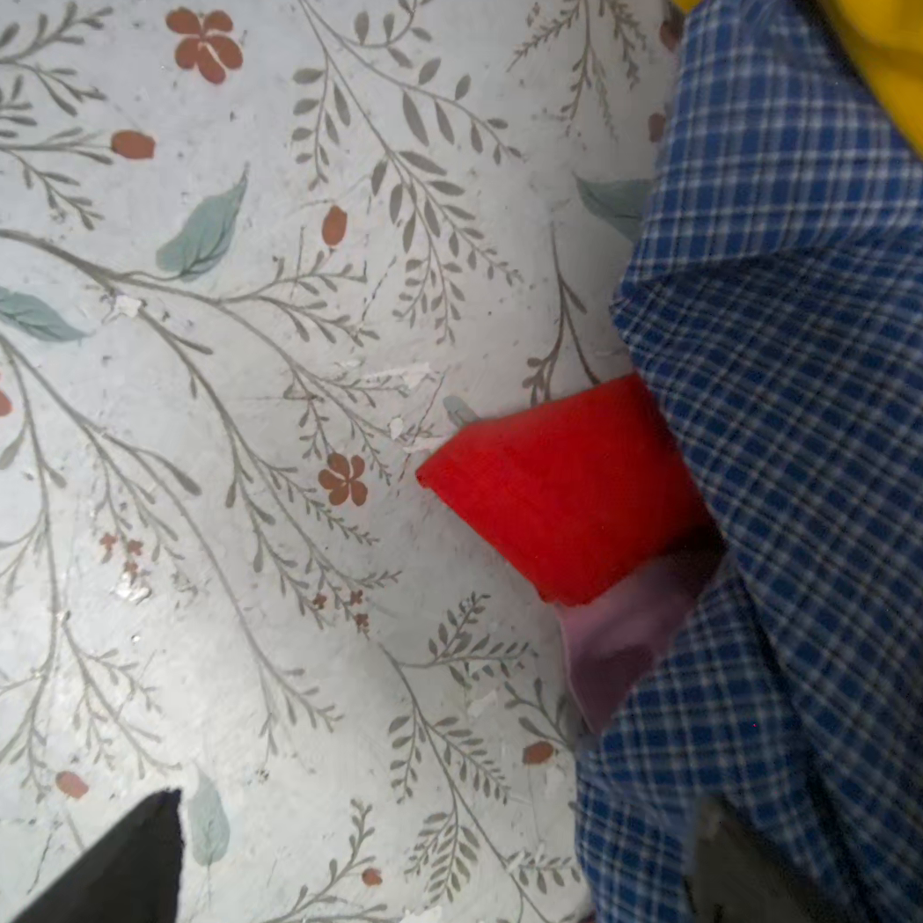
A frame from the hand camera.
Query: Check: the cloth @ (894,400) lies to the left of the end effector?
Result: no
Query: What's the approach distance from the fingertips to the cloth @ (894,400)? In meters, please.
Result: Still 0.054 meters.
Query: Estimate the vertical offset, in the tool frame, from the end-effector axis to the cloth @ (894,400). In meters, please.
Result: Move the gripper 0.048 meters up.
